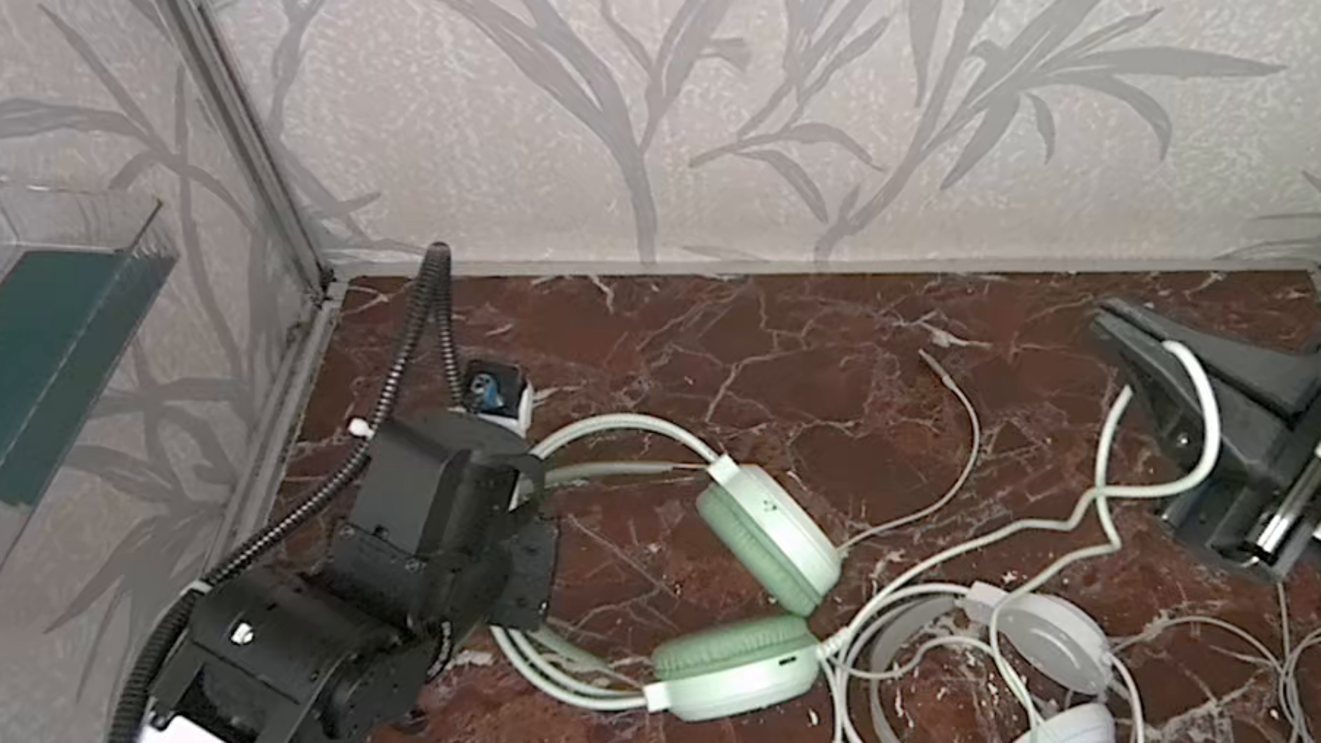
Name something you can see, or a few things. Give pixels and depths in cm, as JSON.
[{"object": "white headphone cable", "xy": [1226, 742], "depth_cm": 89.3}]
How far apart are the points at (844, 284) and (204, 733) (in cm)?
89.3
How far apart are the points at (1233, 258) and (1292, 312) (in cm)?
10.3
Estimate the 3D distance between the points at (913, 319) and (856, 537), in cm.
29.0
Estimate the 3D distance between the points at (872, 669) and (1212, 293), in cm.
63.3
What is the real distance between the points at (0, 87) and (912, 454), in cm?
81.4
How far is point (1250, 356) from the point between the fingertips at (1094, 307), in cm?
5.7
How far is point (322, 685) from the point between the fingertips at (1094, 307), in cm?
33.3
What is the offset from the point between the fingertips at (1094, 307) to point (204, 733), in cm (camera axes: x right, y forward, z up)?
-34.3, 1.1, -16.5
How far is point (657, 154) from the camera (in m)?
1.154
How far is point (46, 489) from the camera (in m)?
0.661
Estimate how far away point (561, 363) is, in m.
1.158
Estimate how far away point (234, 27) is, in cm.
103.0
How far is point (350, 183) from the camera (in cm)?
117.4
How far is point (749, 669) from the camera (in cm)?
63.3
